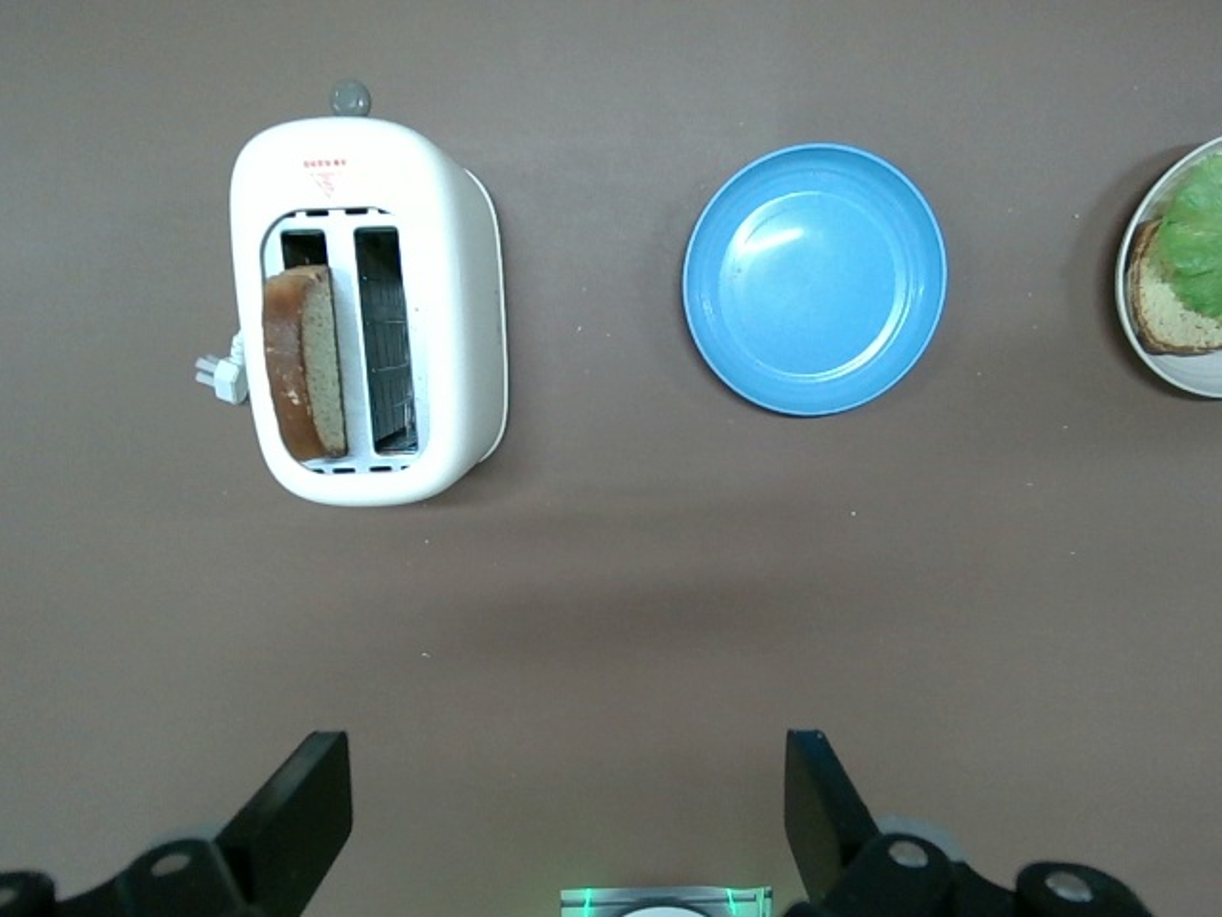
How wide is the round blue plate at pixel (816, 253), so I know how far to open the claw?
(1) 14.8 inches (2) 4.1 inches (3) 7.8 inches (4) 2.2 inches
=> 3
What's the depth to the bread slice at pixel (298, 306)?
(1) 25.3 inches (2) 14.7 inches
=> 2
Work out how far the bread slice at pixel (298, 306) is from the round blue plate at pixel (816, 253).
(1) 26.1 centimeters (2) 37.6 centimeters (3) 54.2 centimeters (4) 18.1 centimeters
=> 2
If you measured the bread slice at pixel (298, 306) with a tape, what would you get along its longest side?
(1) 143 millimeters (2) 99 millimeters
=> 2
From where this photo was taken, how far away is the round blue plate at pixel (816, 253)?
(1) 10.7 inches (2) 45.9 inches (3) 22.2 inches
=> 3
